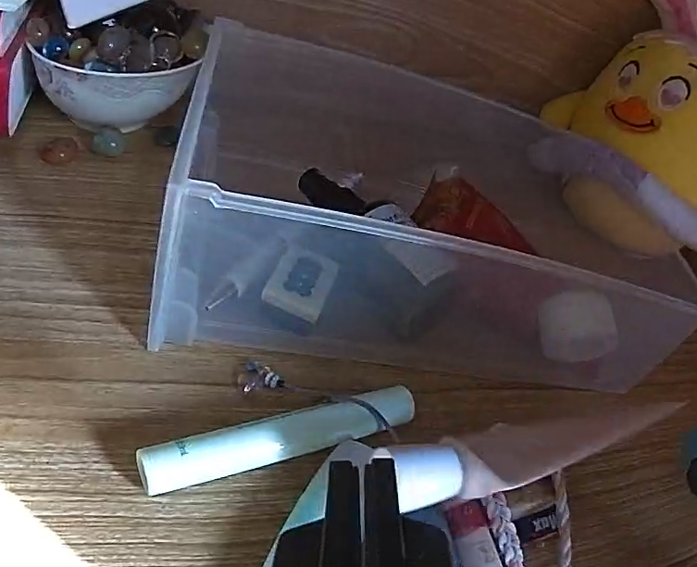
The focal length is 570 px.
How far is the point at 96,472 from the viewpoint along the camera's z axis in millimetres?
168

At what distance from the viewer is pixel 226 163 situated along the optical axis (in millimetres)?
316

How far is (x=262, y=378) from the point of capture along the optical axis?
0.720 ft

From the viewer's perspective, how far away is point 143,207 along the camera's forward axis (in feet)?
0.89

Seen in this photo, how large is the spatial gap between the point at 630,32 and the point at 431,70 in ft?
0.61

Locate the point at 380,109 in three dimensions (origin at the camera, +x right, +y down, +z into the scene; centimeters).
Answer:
(1.9, -10.3, 32.5)

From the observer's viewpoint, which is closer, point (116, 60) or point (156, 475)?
point (156, 475)

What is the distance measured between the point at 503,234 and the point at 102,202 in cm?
20.8

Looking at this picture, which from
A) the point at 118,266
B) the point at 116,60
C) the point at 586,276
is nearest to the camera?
the point at 586,276

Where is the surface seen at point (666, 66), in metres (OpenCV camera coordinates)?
(0.227, -0.162, 0.344)

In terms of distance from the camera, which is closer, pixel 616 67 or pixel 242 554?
pixel 242 554

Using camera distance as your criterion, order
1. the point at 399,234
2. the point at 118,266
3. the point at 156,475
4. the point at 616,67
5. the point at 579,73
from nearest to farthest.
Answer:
the point at 156,475 < the point at 399,234 < the point at 118,266 < the point at 616,67 < the point at 579,73

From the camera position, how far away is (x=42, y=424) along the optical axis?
17.3cm

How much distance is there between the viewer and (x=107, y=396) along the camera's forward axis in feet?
0.62

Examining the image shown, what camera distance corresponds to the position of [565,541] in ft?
0.66

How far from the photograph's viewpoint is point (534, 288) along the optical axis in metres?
0.22

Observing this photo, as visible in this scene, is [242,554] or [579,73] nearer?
[242,554]

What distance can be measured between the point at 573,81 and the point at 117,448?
1.476 feet

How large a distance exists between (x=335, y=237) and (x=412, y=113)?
0.17 metres

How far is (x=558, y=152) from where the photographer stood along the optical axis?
1.173ft

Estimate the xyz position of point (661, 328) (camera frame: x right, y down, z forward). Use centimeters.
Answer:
(15.3, 1.9, 24.8)

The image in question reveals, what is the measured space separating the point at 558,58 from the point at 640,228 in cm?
16.7

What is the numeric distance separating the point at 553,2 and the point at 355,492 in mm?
418
